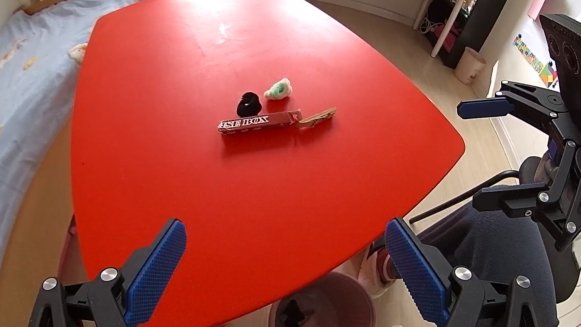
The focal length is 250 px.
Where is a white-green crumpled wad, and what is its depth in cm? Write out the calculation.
Location: (279, 89)
Edge pixels: (266, 99), (290, 84)
Span in pixels = sqrt((290 - 266)^2 + (99 - 84)^2) = 28 px
Actual span ≈ 3.5 cm
Distance = focal length * actual span / span in pixels = 250 * 3.5 / 28 = 31.2 cm
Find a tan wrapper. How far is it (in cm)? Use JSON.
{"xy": [319, 118], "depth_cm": 28.2}
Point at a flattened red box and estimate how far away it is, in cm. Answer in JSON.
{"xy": [259, 124], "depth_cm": 26.3}
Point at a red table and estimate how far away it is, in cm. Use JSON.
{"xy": [211, 43], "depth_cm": 37.5}
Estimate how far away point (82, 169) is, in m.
0.214
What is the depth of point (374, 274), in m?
0.566
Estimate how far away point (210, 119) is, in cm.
27.8
